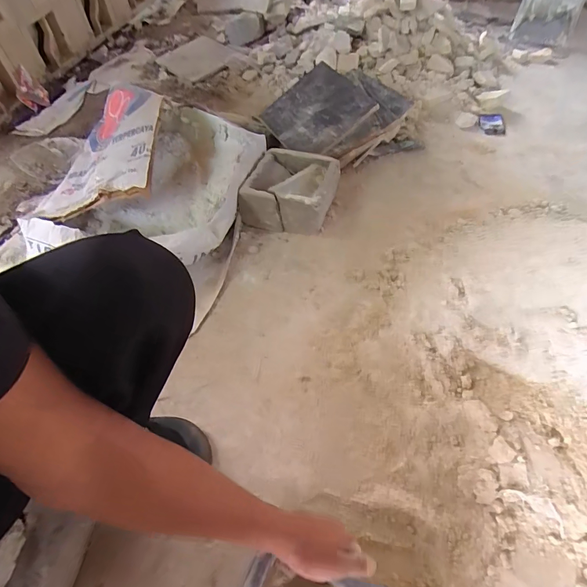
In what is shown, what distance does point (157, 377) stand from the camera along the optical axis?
12.37 inches

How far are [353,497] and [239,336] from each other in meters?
0.346

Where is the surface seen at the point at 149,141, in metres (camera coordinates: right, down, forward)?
(-0.300, -0.319, 0.768)

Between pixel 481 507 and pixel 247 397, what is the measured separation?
40.7cm

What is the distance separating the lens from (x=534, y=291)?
24.86 inches

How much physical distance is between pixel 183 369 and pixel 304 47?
1.152 m

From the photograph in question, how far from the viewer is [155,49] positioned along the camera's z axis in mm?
1291

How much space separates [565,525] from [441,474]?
173mm

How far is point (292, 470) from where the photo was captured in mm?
595

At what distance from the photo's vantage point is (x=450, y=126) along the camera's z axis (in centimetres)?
112.5

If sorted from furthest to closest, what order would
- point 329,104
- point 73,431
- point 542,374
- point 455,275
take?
1. point 329,104
2. point 455,275
3. point 542,374
4. point 73,431

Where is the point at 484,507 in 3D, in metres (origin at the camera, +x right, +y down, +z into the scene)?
(0.286, 0.322, 0.552)

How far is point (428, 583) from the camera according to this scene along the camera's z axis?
1.671 ft

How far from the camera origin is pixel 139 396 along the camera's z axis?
30.6 cm

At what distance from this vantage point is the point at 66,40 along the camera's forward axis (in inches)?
50.02

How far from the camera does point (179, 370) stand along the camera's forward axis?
690 mm

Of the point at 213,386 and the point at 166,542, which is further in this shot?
the point at 213,386

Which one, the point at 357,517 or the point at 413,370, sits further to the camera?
the point at 413,370

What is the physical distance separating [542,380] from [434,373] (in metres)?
0.171

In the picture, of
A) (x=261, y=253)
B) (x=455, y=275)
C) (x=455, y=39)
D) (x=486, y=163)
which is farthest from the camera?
(x=455, y=39)

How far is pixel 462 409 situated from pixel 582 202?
2.311 feet

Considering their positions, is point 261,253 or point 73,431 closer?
point 73,431

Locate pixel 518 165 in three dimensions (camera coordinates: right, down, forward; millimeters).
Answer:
(659, -377, 1076)
